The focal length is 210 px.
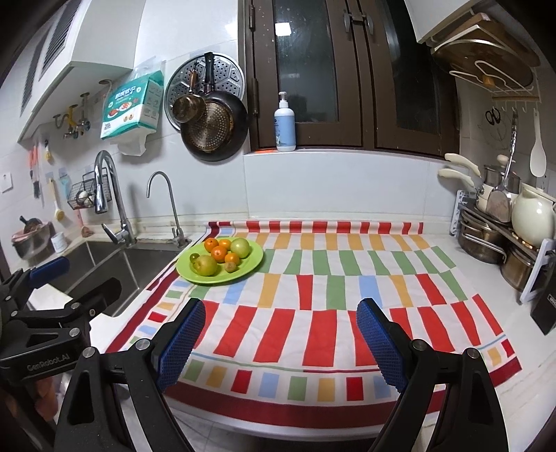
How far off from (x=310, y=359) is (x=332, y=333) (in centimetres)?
6.1

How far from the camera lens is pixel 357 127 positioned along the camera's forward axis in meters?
0.583

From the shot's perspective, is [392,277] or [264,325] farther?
[392,277]

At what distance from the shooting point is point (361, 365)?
9.71 inches

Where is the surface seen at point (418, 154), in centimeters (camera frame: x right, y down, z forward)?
(46.8, -28.7, 57.7)

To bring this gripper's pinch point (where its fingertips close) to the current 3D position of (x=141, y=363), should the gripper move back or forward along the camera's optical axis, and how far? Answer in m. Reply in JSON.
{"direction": "back", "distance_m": 0.072}

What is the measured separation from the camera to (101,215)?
0.801 metres

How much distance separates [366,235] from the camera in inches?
24.55

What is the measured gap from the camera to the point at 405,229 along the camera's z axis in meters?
0.607

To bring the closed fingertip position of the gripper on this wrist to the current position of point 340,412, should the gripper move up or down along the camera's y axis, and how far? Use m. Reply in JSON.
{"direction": "down", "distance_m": 0.170}

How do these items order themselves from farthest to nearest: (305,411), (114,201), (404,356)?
(114,201) > (305,411) > (404,356)

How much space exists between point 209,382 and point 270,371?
3.44 inches

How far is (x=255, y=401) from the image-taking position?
0.209 meters

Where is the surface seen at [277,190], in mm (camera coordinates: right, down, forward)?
(-9, -151, 643)

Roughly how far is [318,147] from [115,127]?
69.3 cm

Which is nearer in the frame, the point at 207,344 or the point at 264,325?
the point at 207,344

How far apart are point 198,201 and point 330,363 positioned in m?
0.640

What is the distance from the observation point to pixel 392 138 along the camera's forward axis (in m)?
0.576

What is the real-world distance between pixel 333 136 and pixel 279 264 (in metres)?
0.433

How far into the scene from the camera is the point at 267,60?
517 millimetres

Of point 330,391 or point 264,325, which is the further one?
point 264,325

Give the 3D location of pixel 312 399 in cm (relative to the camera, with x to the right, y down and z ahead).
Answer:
(3.9, 19.8, 20.9)

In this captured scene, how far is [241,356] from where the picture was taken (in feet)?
0.908

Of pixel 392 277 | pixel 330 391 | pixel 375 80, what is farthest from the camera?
pixel 375 80

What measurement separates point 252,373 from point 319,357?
0.097m

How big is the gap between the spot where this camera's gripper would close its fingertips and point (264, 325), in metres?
0.232

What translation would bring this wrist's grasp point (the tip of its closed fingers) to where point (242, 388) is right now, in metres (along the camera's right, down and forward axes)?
(-0.051, 0.157, 0.098)
